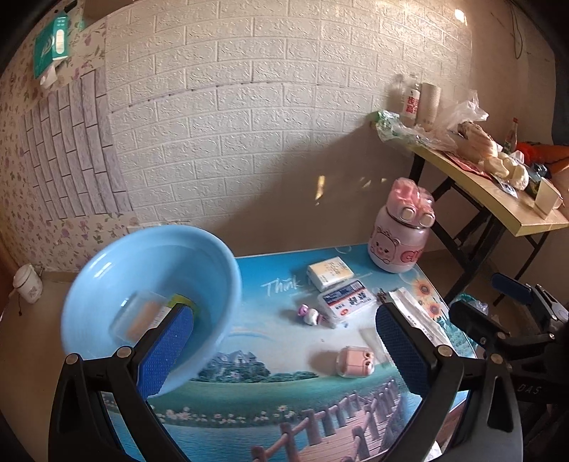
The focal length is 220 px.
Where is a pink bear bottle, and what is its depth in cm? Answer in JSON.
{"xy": [399, 235], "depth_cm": 31.8}
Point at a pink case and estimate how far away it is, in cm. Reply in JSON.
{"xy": [354, 360], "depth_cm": 22.0}
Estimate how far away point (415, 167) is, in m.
0.631
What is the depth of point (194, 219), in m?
0.786
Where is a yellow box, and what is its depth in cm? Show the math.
Pixel: (329, 273)
Endpoints: (310, 281), (346, 264)
Span in pixels = √((346 − 310)² + (281 − 264)²) = 40 px
Physical span ≈ 6.6 cm
Distance from the camera = focal length × physical span ÷ span in pixels = 220 × 6.6 ÷ 40 = 36.3 cm
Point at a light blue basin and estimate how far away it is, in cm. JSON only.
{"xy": [149, 284], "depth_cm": 30.9}
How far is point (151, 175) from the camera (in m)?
0.642
